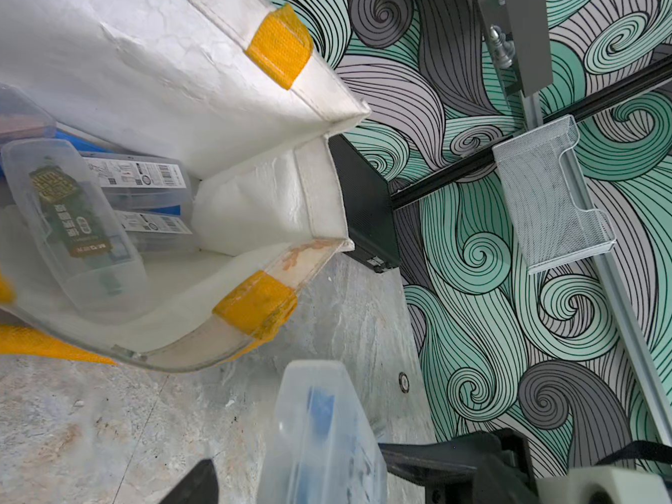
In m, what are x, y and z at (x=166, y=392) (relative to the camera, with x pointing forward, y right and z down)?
(0.302, -0.152, 0.120)

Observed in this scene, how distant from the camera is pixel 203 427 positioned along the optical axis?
1.043 ft

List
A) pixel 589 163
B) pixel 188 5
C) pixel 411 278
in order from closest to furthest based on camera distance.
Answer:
1. pixel 188 5
2. pixel 589 163
3. pixel 411 278

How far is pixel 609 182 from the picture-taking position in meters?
0.68

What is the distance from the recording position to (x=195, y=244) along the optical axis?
1.074ft

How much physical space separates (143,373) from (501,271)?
2.392ft

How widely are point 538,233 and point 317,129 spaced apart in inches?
23.07

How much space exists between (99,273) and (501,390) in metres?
0.77

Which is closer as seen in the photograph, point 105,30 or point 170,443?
point 105,30

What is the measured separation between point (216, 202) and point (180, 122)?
6.5cm

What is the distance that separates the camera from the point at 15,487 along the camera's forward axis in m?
0.21

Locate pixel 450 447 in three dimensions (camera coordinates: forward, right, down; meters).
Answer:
(0.178, 0.064, 0.102)

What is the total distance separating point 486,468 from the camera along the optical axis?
0.08 metres

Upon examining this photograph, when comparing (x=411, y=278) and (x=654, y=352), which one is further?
(x=411, y=278)

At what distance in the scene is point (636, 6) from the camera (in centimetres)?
55.1

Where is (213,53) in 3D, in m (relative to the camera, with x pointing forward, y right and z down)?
(0.216, -0.074, -0.112)

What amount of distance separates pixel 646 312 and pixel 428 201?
19.84 inches

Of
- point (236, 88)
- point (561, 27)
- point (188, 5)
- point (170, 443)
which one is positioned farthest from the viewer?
point (561, 27)

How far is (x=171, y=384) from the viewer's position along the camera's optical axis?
308mm

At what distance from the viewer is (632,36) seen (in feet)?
1.97

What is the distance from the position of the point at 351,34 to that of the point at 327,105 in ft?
1.10

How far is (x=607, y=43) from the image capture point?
60.4 centimetres

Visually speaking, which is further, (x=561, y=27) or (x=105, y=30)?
(x=561, y=27)
